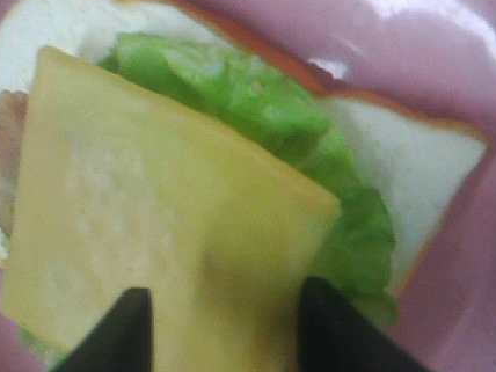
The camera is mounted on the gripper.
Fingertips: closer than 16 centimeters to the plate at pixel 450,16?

Yes

